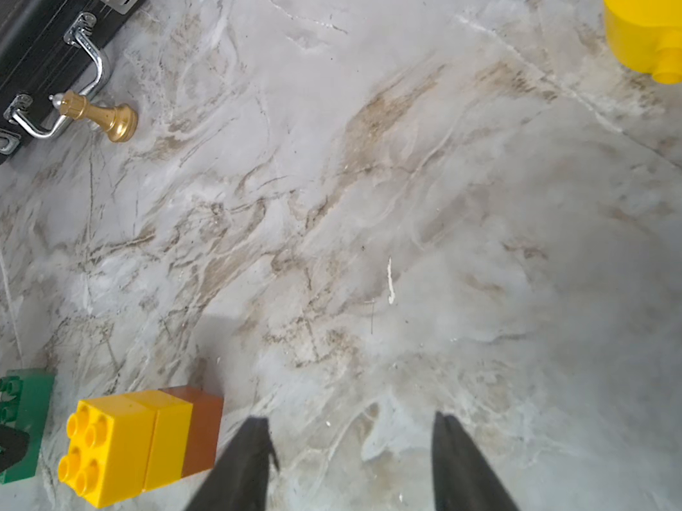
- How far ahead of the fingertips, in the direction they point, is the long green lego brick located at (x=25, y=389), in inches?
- 5.8 in
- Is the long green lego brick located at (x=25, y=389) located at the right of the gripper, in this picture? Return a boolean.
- False
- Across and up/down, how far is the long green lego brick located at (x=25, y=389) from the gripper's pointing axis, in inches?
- Left: 9.1 in, down: 6.4 in
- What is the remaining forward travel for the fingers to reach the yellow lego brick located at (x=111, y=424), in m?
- 0.058 m
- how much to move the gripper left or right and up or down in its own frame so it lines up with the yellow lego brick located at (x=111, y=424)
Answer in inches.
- Left: 4.0 in, down: 2.9 in
